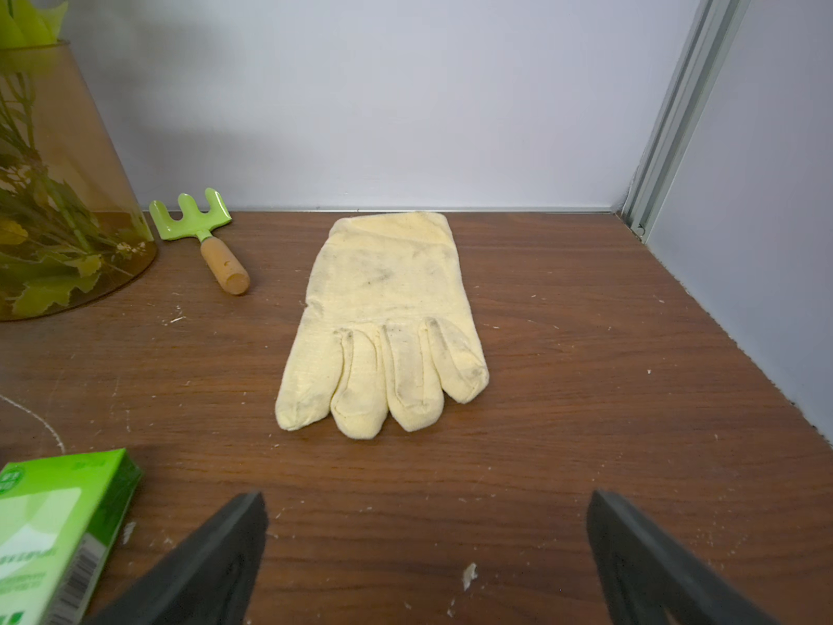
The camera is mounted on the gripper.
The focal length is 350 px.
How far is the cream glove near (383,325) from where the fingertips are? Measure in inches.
7.2 in
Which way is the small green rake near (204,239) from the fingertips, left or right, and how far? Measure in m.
left: 0.228 m
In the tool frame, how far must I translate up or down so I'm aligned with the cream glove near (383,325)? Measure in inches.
down: 1.6 in
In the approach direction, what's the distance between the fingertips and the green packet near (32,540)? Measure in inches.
1.2 in
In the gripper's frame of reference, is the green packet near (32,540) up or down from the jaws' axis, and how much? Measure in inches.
down: 2.3 in
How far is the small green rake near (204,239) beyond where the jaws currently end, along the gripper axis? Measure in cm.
30.6 cm
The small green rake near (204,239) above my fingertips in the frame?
yes
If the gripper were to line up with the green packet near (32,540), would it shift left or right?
left
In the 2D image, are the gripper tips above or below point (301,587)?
above
